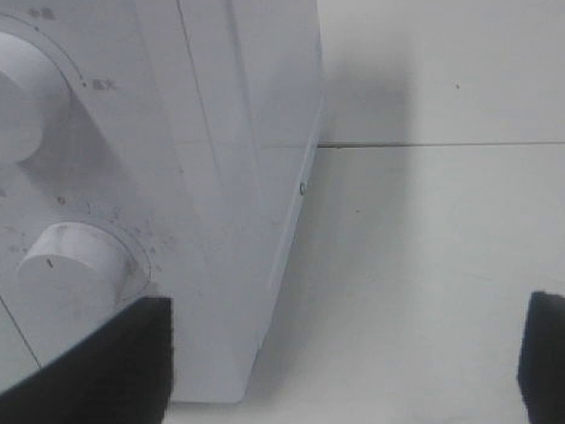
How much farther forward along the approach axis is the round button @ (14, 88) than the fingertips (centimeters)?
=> 7.0
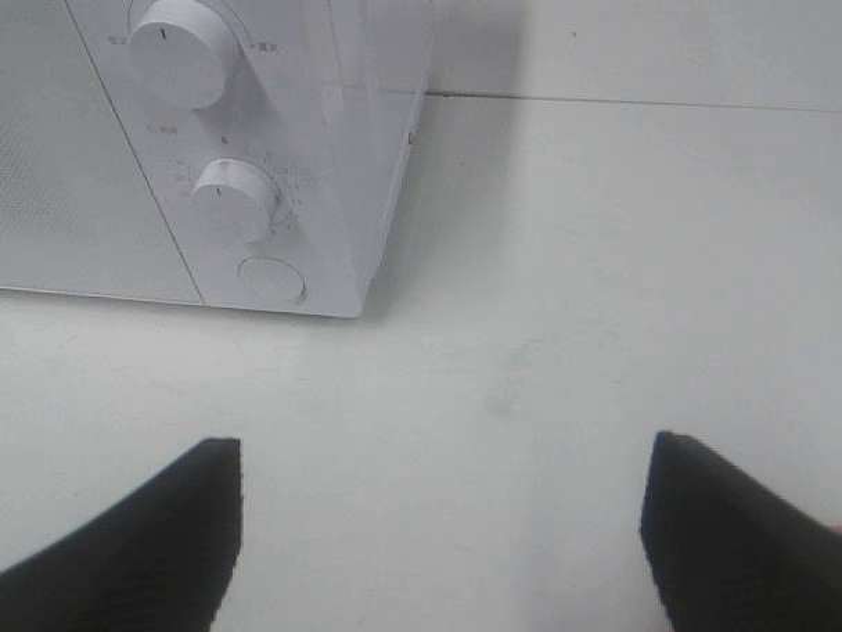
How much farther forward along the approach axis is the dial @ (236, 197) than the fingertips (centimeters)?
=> 20.4
